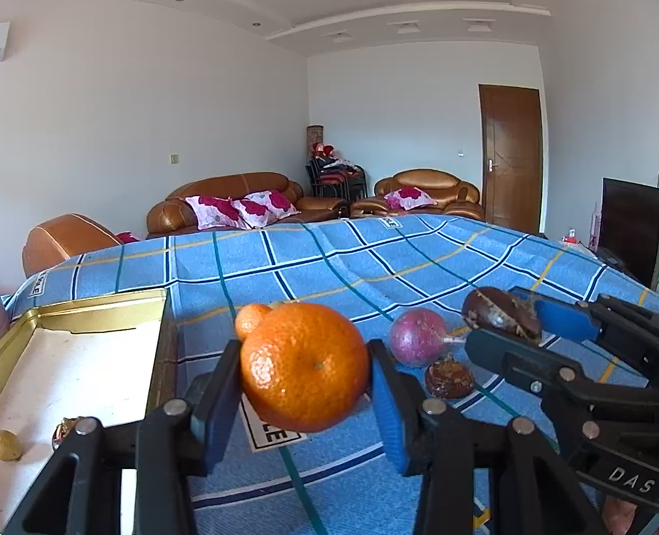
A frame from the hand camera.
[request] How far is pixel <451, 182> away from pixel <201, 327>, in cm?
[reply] 384.1 centimetres
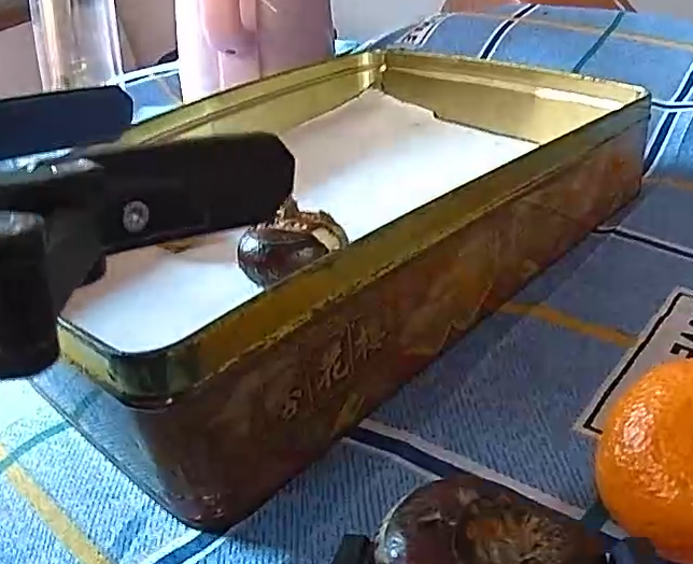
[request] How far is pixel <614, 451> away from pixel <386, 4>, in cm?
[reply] 255.7 centimetres
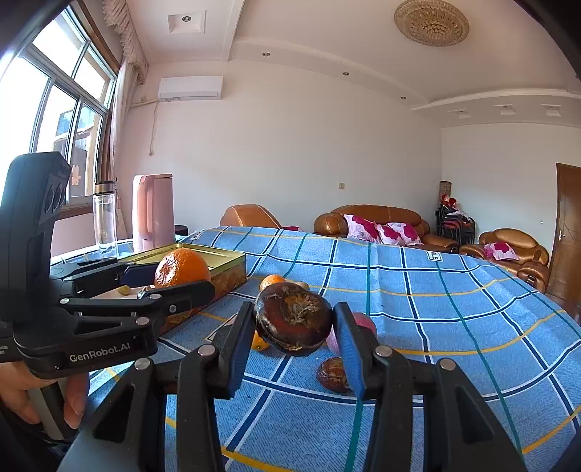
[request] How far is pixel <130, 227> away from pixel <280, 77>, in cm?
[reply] 271.1 centimetres
